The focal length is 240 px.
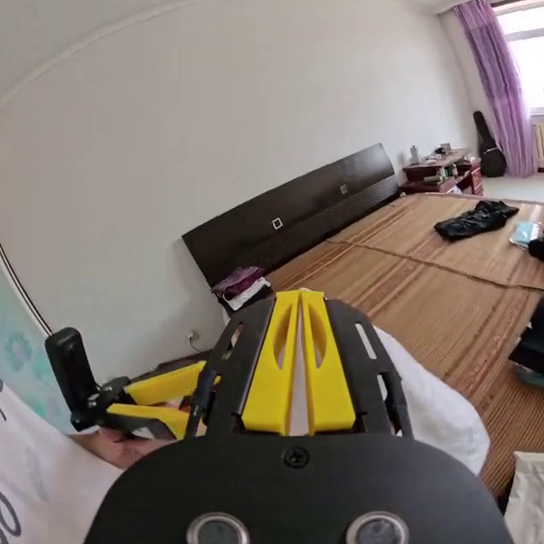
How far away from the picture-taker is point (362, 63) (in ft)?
5.57

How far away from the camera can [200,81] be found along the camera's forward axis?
4.629ft

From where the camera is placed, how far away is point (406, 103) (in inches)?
73.41

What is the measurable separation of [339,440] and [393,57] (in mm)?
3029

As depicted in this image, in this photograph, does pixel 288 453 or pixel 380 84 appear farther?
pixel 380 84

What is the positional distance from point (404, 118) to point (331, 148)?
958 mm

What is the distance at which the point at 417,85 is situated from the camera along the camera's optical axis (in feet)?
6.00

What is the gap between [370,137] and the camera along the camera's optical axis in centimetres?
191.7

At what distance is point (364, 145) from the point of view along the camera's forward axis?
1.93 m

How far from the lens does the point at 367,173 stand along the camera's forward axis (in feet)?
6.49

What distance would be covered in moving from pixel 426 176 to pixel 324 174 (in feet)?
3.63

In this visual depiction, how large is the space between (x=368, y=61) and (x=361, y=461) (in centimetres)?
279.6

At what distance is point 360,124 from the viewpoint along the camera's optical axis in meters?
1.87

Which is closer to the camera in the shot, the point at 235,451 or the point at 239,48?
the point at 235,451

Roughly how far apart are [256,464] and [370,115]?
251.4 cm

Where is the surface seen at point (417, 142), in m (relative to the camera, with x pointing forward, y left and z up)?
(2.022, -1.485, 1.359)

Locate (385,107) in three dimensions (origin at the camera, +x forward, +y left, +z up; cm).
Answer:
(185.0, -105.1, 158.6)

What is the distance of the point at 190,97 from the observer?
1.43 metres

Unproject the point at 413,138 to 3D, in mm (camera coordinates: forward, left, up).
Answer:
(2003, -1433, 1381)

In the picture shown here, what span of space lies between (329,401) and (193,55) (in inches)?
84.20
